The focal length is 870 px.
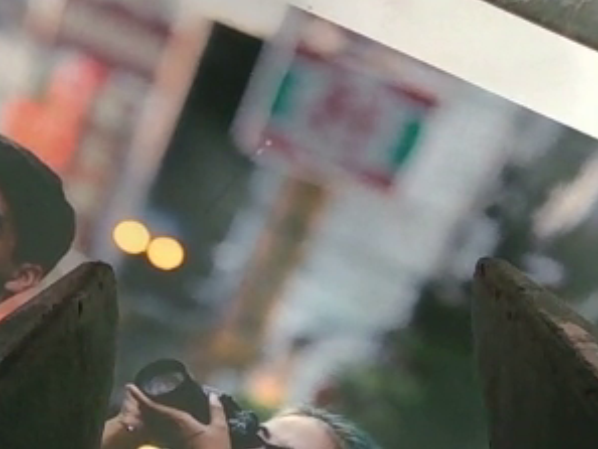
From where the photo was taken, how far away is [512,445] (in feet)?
0.404

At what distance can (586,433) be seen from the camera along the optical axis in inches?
3.58

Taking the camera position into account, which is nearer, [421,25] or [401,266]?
[421,25]

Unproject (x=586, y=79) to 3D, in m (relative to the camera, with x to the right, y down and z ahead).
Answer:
(0.060, -0.030, 0.179)

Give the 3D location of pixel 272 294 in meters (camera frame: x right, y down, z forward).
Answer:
(-0.006, 0.016, 0.208)

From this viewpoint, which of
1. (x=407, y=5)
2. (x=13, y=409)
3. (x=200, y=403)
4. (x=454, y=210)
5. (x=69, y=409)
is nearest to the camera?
(x=13, y=409)

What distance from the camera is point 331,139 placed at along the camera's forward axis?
189 mm

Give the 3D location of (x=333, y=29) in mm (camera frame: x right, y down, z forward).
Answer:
(7, -40, 178)

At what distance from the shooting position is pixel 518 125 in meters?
0.184

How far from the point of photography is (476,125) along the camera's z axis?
18.5cm

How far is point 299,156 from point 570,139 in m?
0.058

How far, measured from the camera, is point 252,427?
0.226 meters

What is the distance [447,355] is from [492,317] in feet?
0.257

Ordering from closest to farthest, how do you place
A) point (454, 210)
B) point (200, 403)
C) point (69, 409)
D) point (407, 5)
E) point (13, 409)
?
point (13, 409)
point (69, 409)
point (407, 5)
point (454, 210)
point (200, 403)

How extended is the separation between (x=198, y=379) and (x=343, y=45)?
9.3cm

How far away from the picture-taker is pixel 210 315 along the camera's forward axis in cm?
21.2

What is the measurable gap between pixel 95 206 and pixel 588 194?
0.363ft

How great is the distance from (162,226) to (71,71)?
4.1 centimetres

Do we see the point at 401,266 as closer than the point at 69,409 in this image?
No

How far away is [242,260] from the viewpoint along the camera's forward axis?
20.5 cm

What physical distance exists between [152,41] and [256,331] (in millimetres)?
74

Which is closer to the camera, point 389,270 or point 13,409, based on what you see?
point 13,409

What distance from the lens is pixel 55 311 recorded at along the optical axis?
118 mm
